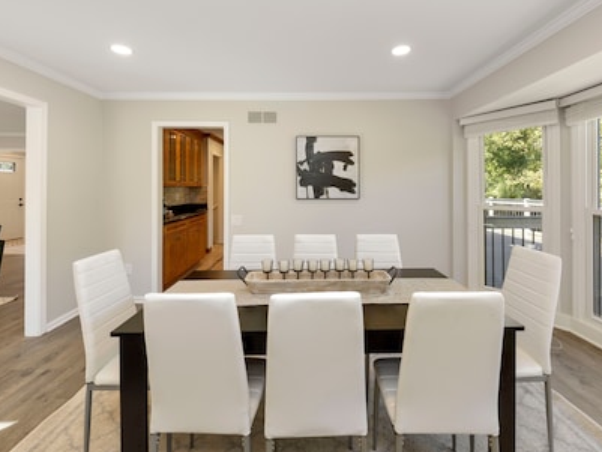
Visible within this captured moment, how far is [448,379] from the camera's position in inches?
56.5

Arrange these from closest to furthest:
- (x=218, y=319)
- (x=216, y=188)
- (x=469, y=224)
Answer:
(x=218, y=319) < (x=469, y=224) < (x=216, y=188)

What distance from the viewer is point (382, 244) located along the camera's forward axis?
3010 mm

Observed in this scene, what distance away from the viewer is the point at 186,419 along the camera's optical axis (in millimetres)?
1494

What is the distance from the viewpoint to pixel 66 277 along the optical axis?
3846 mm

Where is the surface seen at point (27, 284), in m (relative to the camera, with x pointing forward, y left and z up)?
(3.47, 2.55, -0.53)

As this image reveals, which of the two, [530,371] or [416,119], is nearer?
[530,371]

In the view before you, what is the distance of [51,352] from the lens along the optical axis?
3177mm

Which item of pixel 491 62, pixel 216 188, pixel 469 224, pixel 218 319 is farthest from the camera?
pixel 216 188

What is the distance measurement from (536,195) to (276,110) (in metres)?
2.91

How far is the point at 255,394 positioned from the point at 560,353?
268 cm

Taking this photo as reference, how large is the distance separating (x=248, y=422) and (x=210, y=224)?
23.8ft

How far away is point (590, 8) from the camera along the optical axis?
2.08m

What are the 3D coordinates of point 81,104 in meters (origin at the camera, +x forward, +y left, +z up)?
(3.91, 2.38, 1.33)

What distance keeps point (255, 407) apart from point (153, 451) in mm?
423

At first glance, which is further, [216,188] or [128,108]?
[216,188]

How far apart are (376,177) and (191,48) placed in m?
2.40

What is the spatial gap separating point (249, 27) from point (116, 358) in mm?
2242

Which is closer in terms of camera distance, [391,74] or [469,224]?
[391,74]

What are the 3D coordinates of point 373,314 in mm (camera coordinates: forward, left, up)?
(1755, -346, -416)

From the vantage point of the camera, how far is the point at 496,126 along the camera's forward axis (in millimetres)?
3664

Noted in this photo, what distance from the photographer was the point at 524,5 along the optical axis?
7.10 feet

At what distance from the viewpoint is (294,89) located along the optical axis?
3.98 metres
